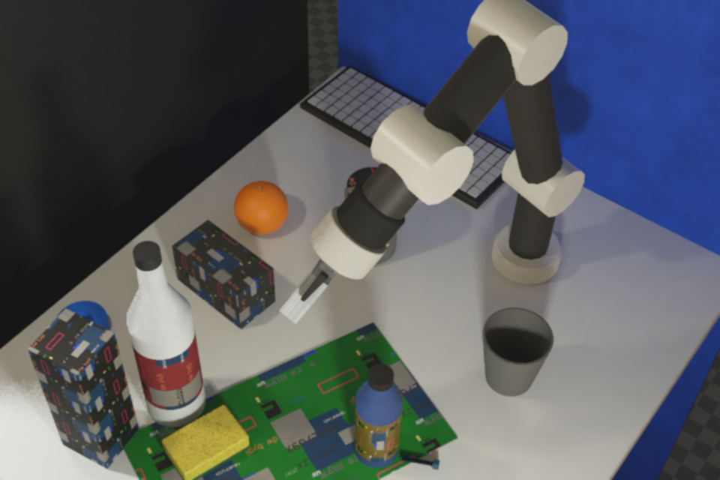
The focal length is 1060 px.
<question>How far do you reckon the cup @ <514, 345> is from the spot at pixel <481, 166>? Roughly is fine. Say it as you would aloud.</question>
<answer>One foot.</answer>
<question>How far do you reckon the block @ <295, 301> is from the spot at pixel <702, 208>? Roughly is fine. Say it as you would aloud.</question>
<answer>Two feet.</answer>
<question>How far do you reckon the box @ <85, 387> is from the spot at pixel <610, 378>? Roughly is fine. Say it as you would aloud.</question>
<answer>Two feet.</answer>
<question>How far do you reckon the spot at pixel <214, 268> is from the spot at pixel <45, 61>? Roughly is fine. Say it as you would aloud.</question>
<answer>One foot.</answer>
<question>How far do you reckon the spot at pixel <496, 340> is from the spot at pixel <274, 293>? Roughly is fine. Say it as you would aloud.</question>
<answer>One foot.</answer>
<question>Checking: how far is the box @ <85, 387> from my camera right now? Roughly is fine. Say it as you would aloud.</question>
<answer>Four feet.</answer>
